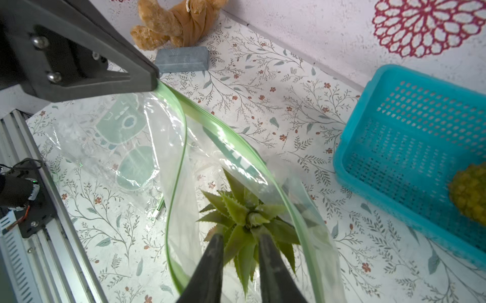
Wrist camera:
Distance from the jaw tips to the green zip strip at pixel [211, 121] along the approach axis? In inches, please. 2.9 inches
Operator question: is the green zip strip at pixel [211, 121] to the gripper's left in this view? yes
